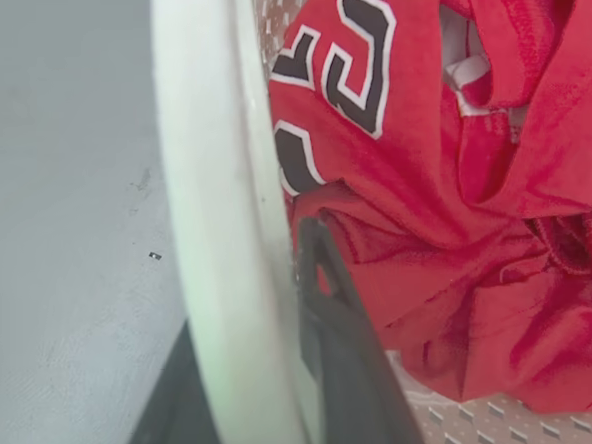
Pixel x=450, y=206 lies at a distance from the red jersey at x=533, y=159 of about 0.037 m.
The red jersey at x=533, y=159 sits 0.197 m from the camera.
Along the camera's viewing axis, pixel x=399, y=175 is 0.209 m out.
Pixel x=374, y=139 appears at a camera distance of 0.205 m.
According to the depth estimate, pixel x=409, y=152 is 0.198 m from the camera.
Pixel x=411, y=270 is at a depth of 0.213 m.
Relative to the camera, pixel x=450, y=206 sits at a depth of 0.203 m.
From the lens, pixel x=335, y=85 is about 0.206 m away.
